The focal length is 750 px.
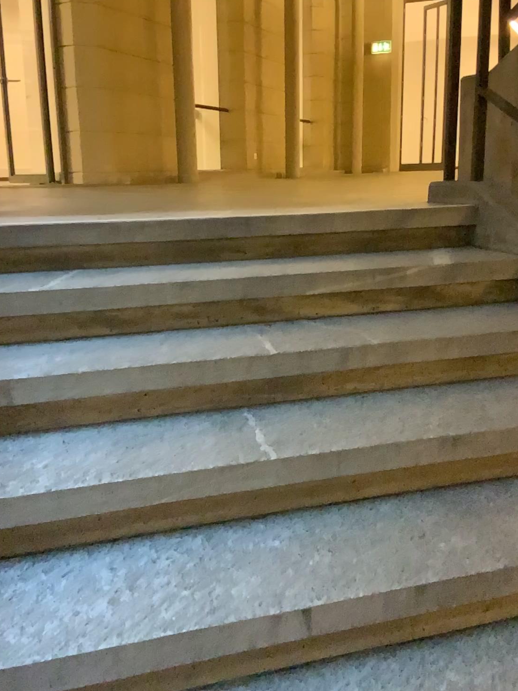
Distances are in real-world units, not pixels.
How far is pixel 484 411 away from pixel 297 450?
54cm

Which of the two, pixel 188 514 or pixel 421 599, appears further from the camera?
pixel 188 514

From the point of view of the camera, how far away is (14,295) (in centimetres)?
205

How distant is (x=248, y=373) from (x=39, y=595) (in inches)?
30.6

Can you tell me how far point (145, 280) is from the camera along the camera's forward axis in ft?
7.10

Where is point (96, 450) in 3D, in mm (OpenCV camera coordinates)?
(-369, 238, 1708)

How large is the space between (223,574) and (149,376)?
0.59 m

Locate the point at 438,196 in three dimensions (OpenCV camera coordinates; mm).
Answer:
(692, -573, 2884)

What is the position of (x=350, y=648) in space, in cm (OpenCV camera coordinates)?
(18, 59, 147)

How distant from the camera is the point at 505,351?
2168 mm

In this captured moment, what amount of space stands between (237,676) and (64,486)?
0.50 meters

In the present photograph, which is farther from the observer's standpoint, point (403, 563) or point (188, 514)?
point (188, 514)

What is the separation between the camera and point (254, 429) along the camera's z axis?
1820mm

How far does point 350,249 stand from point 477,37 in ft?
3.66

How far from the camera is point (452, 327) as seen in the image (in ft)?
7.16

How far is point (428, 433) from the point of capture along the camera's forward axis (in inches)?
70.8

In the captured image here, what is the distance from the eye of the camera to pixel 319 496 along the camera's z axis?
1742mm

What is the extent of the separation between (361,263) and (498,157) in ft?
3.02

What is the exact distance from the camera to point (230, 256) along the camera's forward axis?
8.19 feet

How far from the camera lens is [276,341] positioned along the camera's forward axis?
2.03m
